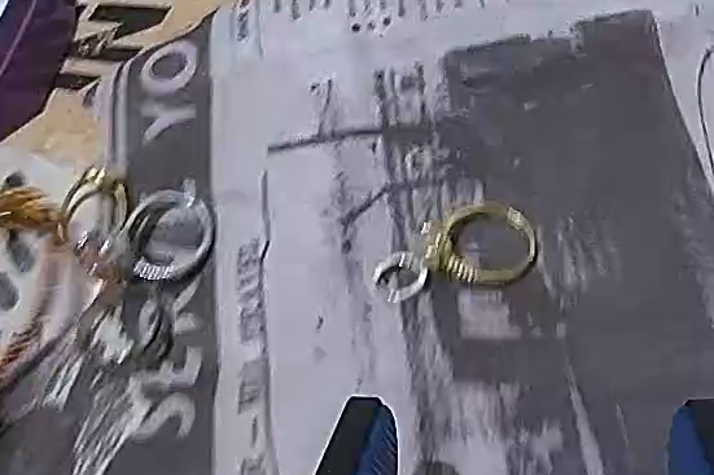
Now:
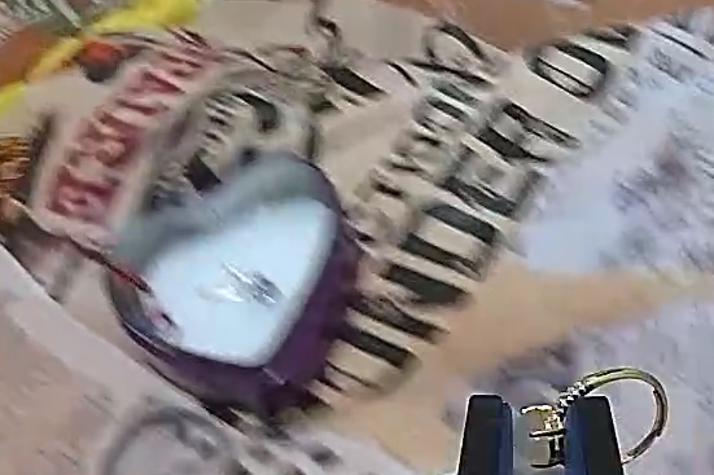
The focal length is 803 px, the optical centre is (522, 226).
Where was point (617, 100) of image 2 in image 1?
out of view
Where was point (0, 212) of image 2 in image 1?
out of view
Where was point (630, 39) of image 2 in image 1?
out of view
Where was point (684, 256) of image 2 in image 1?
out of view
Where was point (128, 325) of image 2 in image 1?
out of view
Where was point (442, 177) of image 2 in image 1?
out of view
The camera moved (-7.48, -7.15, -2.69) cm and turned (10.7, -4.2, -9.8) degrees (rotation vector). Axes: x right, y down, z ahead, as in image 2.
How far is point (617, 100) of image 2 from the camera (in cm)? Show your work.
Same point in image 1: out of view, so can't triangulate
Depth by eye ≈ 37.4 cm
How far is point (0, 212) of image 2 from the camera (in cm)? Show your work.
Same point in image 1: out of view, so can't triangulate
Depth by eye ≈ 34.0 cm
